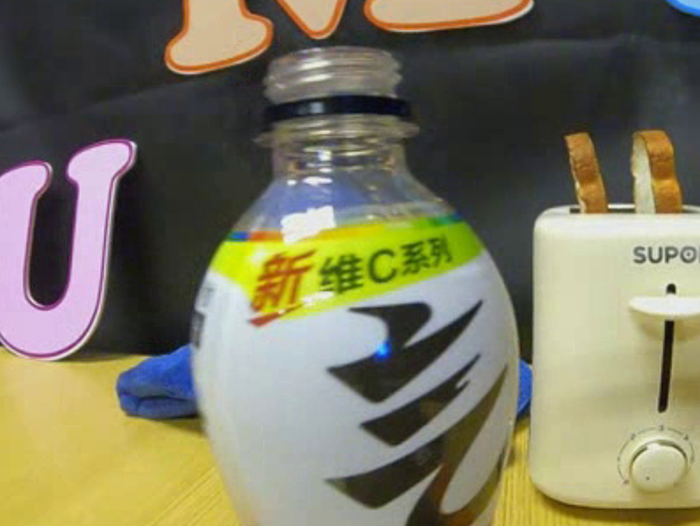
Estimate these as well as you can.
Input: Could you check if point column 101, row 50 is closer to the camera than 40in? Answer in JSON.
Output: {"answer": true}
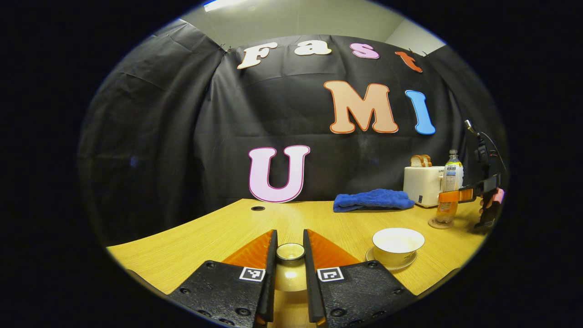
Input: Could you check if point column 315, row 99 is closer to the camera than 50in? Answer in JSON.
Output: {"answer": true}
